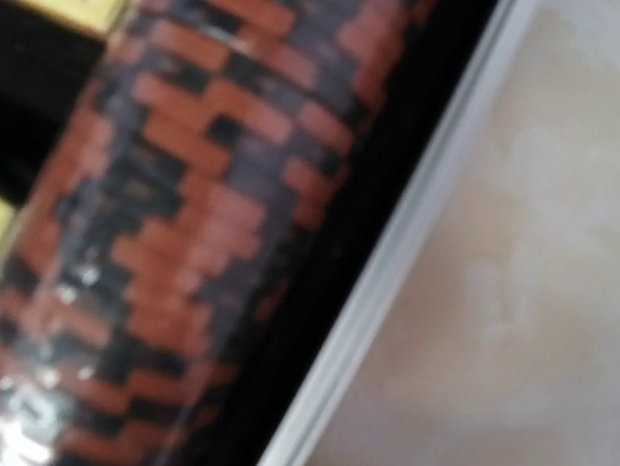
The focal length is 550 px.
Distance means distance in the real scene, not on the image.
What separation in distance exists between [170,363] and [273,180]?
0.025m

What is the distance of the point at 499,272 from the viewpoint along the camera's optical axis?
98mm

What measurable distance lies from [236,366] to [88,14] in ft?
0.195

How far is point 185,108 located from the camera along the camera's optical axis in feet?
0.196

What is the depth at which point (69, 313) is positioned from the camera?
6.0cm

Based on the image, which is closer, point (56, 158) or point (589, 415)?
point (56, 158)

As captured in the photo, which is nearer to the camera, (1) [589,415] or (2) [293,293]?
(2) [293,293]

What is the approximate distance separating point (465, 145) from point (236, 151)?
0.098 ft

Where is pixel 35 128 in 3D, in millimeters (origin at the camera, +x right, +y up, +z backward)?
(-47, 18, -87)

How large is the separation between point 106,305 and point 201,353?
0.013 m

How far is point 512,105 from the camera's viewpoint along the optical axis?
0.325ft

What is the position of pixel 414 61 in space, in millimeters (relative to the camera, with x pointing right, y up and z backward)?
(14, 22, -69)

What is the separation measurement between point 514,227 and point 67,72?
0.279 ft

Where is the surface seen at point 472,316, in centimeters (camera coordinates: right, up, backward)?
(3.0, -1.5, -9.8)

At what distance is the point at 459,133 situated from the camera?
6.9 centimetres

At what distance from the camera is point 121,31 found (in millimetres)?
65

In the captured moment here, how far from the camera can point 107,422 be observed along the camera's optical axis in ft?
0.203

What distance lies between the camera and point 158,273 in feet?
0.198

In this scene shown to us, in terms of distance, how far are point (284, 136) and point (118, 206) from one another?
0.067 feet

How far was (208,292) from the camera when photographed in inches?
2.47

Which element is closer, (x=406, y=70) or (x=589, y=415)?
(x=406, y=70)
